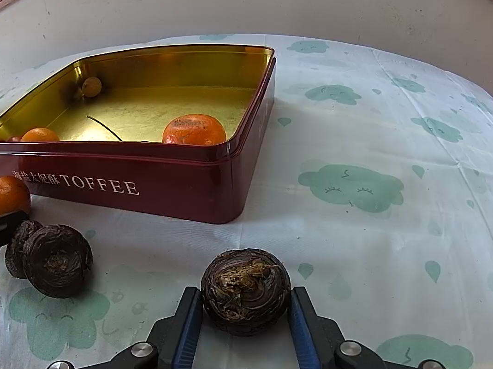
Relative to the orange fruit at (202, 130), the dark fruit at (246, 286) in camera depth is closer.
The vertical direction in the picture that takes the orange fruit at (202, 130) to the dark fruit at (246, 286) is down.
